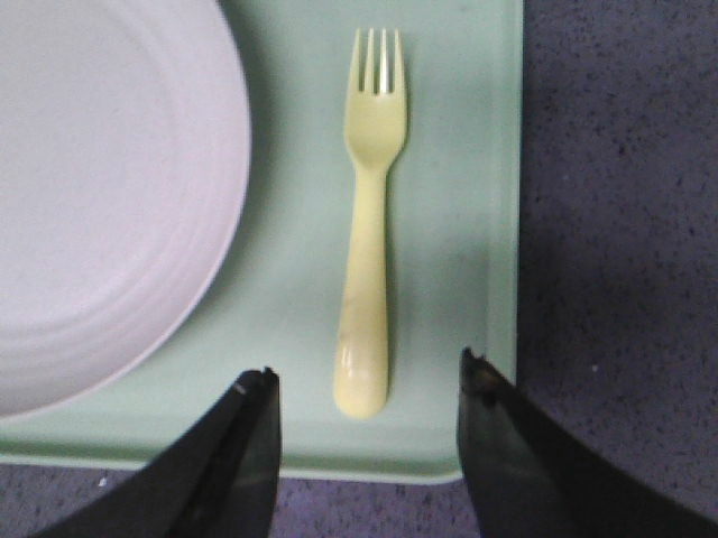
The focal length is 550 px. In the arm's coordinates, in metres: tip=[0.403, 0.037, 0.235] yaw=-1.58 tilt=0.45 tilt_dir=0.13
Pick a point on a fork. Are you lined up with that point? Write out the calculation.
Fork: pixel (375, 112)
Where the gripper would land: (386, 355)
Offset right in the picture ≈ -0.002 m
Offset up in the picture ≈ 0.101 m
Picture right, in the arm's axes = (cos(yaw), sin(yaw)) = (cos(-1.58), sin(-1.58)) = (-0.009, -1.000)
Picture up, in the arm's axes = (-sin(yaw), cos(yaw)) = (1.000, -0.009)
Move = offset right * picture right + offset up * picture up = -0.002 * (-0.009, -1.000) + 0.101 * (1.000, -0.009) = (0.101, 0.001) m
New position = tip + move = (0.403, 0.037) + (0.101, 0.001) = (0.504, 0.038) m
Distance to move = sqrt(0.101^2 + 0.001^2) = 0.101 m
Lined up (within 0.02 m)? 0.101 >= 0.02, so no
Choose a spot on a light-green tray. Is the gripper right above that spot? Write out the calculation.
Light-green tray: pixel (267, 313)
Where the gripper would land: (386, 355)
Offset right in the picture ≈ -0.050 m
Offset up in the picture ≈ 0.020 m
Picture right, in the arm's axes = (cos(yaw), sin(yaw)) = (cos(-1.58), sin(-1.58)) = (-0.009, -1.000)
Picture up, in the arm's axes = (-sin(yaw), cos(yaw)) = (1.000, -0.009)
Move = offset right * picture right + offset up * picture up = -0.050 * (-0.009, -1.000) + 0.020 * (1.000, -0.009) = (0.020, 0.050) m
New position = tip + move = (0.403, 0.037) + (0.020, 0.050) = (0.423, 0.087) m
Distance to move = sqrt(0.020^2 + 0.050^2) = 0.054 m
Lined up (within 0.02 m)? 0.054 >= 0.02, so no
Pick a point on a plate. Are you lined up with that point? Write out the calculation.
Plate: pixel (126, 109)
Where the gripper would land: (386, 355)
Offset right in the picture ≈ -0.109 m
Offset up in the picture ≈ 0.108 m
Picture right, in the arm's axes = (cos(yaw), sin(yaw)) = (cos(-1.58), sin(-1.58)) = (-0.009, -1.000)
Picture up, in the arm's axes = (-sin(yaw), cos(yaw)) = (1.000, -0.009)
Move = offset right * picture right + offset up * picture up = -0.109 * (-0.009, -1.000) + 0.108 * (1.000, -0.009) = (0.109, 0.108) m
New position = tip + move = (0.403, 0.037) + (0.109, 0.108) = (0.512, 0.145) m
Distance to move = sqrt(0.109^2 + 0.108^2) = 0.153 m
Lined up (within 0.02 m)? 0.153 >= 0.02, so no
